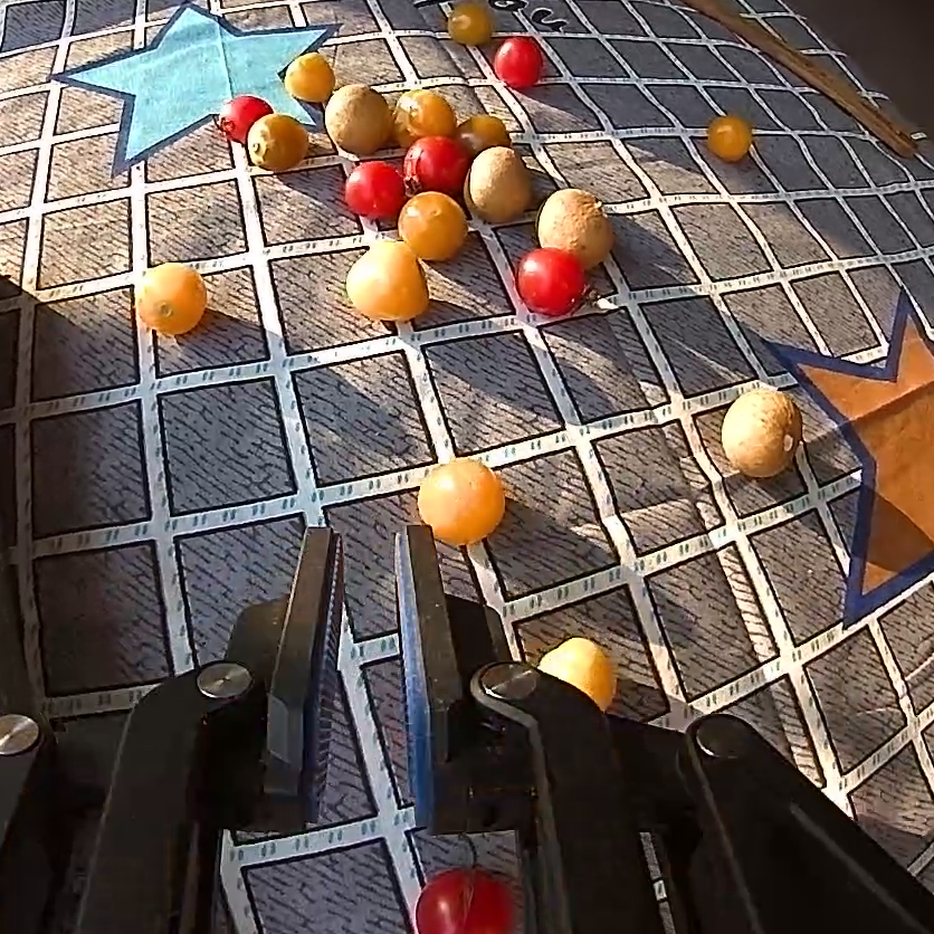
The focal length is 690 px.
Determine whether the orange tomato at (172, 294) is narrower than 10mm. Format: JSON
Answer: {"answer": false}
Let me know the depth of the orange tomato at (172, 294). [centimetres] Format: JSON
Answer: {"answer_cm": 19.4}
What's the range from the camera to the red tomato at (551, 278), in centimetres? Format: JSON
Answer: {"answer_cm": 20.6}
